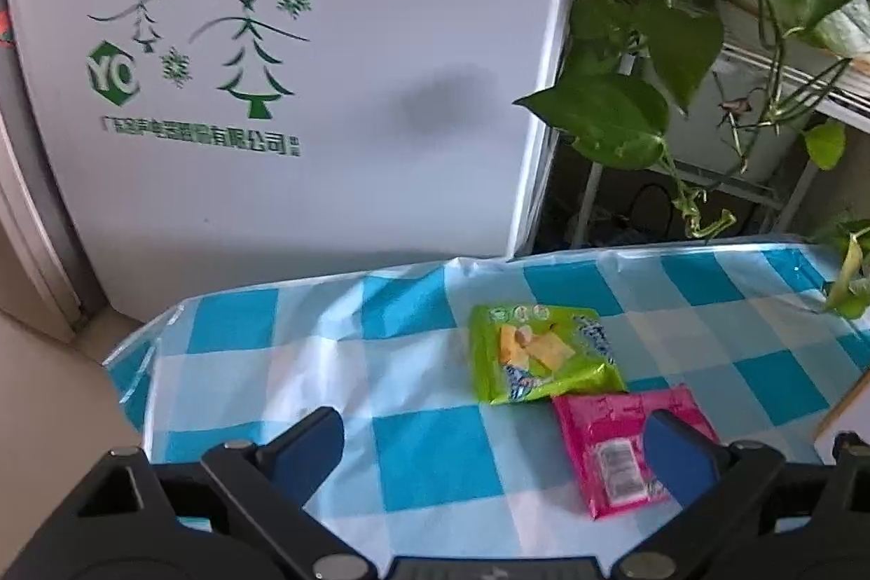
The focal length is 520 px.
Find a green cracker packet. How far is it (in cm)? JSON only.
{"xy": [529, 353], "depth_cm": 28.4}
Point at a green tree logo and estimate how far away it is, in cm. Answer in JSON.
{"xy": [253, 84], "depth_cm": 30.1}
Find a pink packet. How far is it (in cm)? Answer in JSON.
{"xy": [603, 429], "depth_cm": 25.2}
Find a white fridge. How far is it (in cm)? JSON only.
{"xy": [229, 52], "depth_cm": 28.6}
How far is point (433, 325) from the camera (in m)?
0.311
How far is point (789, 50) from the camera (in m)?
0.266
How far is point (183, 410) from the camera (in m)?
0.240
